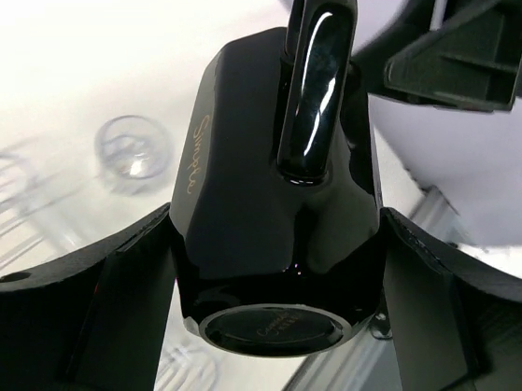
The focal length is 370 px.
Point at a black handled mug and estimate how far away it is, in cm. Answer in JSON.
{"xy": [278, 250], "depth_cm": 9.8}
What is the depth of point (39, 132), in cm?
46.1
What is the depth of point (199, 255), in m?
0.10
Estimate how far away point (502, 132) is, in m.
0.72
